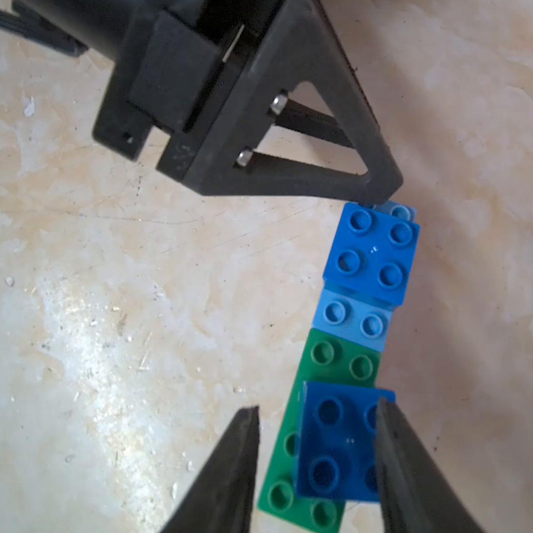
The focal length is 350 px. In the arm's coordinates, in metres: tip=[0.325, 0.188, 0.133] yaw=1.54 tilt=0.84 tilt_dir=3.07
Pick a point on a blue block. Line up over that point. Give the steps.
Blue block: at (370, 253)
Where the gripper would land: (314, 429)
Error right in the image ≈ 0.022 m
Error up in the image ≈ 0.057 m
Image right, in the arm's axes = (cos(yaw), sin(yaw)) = (cos(1.54), sin(1.54)) = (0.031, 1.000)
Image up, in the arm's axes = (-sin(yaw), cos(yaw)) = (-1.000, 0.031)
Move = error right × image right + error up × image up = 0.022 × (0.031, 1.000) + 0.057 × (-1.000, 0.031) = (-0.056, 0.024) m
New position = tip + move = (0.325, 0.188) + (-0.056, 0.024) = (0.269, 0.212) m
Length of the move = √((-0.056)² + 0.024²) = 0.061 m
Lined up already (within 0.02 m)? 0.061 ≥ 0.02, so no
